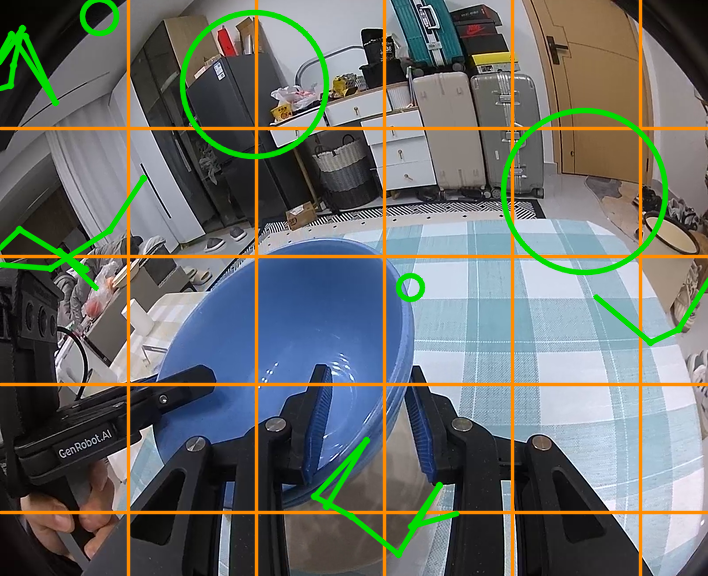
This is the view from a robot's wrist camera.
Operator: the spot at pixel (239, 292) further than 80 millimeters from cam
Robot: Yep
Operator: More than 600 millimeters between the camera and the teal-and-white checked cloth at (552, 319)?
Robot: Nope
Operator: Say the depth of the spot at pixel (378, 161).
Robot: About 1467 millimeters.
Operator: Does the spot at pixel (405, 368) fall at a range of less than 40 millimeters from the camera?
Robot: Nope
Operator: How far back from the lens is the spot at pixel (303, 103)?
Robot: I'd say 1343 millimeters.
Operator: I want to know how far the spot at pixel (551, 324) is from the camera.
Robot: Roughly 234 millimeters from the viewpoint.
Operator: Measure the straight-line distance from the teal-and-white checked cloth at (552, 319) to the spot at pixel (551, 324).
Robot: Straight line: 8 millimeters.
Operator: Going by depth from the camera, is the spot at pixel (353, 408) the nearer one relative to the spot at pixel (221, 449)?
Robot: Nope
